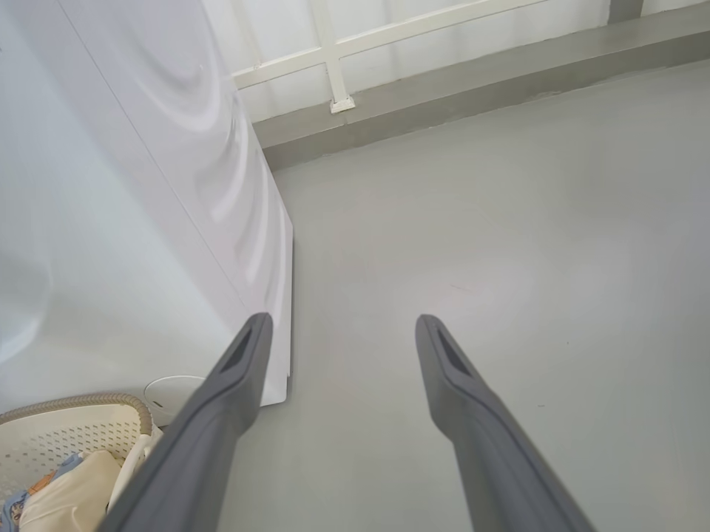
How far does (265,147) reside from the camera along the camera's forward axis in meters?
1.080

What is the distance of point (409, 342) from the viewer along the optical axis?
552mm

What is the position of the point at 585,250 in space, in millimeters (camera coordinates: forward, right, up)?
(610, 372, 24)

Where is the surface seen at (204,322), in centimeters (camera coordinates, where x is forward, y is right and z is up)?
(36.3, -15.6, -5.8)

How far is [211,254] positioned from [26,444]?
40.0 centimetres

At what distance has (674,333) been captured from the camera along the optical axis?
1.557ft

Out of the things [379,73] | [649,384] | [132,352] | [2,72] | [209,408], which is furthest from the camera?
[379,73]

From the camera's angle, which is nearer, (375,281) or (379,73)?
(375,281)

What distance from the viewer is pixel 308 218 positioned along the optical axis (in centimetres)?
87.6

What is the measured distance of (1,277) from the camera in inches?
12.65

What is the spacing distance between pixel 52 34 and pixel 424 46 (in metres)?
1.175

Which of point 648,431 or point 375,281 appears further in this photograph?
point 375,281

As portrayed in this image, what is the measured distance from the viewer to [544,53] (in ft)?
3.607

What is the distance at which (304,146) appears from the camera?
1.084 meters

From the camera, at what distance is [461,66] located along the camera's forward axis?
117.6 cm

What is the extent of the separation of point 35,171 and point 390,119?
3.065 feet

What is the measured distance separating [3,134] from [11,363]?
0.935 ft

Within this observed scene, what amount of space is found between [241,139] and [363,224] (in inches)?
12.28

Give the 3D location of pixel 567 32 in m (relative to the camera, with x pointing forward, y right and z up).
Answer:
(1.190, 0.653, 0.718)

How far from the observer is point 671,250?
57.3cm

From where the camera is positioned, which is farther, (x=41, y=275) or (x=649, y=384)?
(x=649, y=384)

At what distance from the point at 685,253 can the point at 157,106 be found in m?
0.727

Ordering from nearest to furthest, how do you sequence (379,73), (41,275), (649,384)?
(41,275), (649,384), (379,73)
